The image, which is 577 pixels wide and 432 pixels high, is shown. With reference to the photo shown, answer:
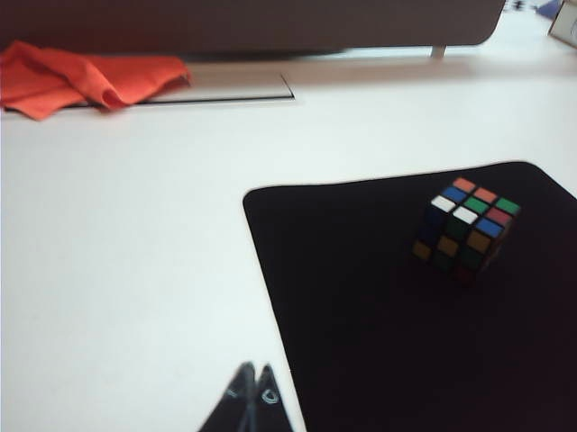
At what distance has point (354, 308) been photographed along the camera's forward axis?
12.67 inches

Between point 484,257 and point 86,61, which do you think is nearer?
point 484,257

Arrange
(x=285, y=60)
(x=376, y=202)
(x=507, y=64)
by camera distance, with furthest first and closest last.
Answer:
(x=507, y=64)
(x=285, y=60)
(x=376, y=202)

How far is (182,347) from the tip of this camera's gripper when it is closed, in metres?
0.212

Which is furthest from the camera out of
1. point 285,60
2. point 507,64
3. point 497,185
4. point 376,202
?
point 507,64

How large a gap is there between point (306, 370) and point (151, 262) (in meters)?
0.159

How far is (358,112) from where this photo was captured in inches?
22.86

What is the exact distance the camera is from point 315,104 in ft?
1.927

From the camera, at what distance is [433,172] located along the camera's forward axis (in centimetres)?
47.6

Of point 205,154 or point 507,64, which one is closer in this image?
point 205,154

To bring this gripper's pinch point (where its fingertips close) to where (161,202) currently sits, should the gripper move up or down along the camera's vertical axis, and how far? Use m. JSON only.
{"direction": "up", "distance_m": 0.053}

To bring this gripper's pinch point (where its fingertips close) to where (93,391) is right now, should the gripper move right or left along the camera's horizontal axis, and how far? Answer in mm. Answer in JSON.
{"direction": "left", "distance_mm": 119}

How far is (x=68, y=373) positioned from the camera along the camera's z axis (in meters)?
0.268

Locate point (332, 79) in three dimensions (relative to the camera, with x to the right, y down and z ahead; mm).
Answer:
(58, -222, 660)

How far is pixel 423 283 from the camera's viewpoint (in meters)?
0.346

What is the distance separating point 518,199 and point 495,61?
45.7cm

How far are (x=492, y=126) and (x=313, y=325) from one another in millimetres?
433

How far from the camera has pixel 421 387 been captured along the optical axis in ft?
0.908

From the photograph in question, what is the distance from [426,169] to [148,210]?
31.3 centimetres

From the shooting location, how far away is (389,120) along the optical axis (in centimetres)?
57.1

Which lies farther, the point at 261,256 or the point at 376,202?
the point at 376,202

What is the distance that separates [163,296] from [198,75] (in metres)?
0.423

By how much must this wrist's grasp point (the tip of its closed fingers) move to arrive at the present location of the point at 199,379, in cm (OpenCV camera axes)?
(-5.5, 7.0, 17.7)

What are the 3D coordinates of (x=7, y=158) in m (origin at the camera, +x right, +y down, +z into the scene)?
(-0.306, -0.062, 0.436)

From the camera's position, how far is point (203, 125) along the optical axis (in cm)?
52.1

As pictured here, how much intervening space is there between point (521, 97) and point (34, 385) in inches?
28.80

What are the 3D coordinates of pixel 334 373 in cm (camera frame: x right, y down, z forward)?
(2.6, 10.6, 28.0)
